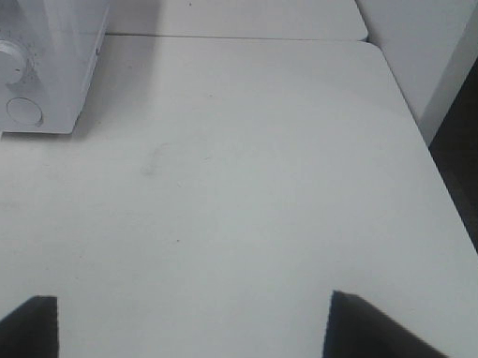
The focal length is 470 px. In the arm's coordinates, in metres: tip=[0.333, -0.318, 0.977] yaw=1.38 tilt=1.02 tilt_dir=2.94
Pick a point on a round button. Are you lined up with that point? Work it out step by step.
Round button: at (24, 111)
Spot straight below the gripper: below the picture
Gap right in the picture ≈ -0.164 m
Gap up in the picture ≈ 0.332 m
Picture right, in the arm's axes = (cos(yaw), sin(yaw)) = (cos(1.38), sin(1.38)) = (0.190, 0.982)
Picture up, in the arm's axes = (-sin(yaw), cos(yaw)) = (-0.982, 0.190)
Move = gap right × picture right + gap up × picture up = -0.164 × (0.190, 0.982) + 0.332 × (-0.982, 0.190) = (-0.357, -0.098) m
New position = tip + move = (0.333, -0.318) + (-0.357, -0.098) = (-0.024, -0.416) m
Length of the move = √((-0.357)² + (-0.098)²) = 0.370 m
Lined up (within 0.02 m)? 0.370 ≥ 0.02, so no
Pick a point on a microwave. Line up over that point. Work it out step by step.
Microwave: at (9, 60)
Spot straight below the gripper: below the picture
Gap right in the picture ≈ -0.159 m
Gap up in the picture ≈ 0.322 m
Picture right, in the arm's axes = (cos(yaw), sin(yaw)) = (cos(1.38), sin(1.38)) = (0.190, 0.982)
Picture up, in the arm's axes = (-sin(yaw), cos(yaw)) = (-0.982, 0.190)
Move = gap right × picture right + gap up × picture up = -0.159 × (0.190, 0.982) + 0.322 × (-0.982, 0.190) = (-0.346, -0.095) m
New position = tip + move = (0.333, -0.318) + (-0.346, -0.095) = (-0.013, -0.413) m
Length of the move = √((-0.346)² + (-0.095)²) = 0.359 m
Lined up to begin with (within 0.02 m)? 0.359 ≥ 0.02, so no
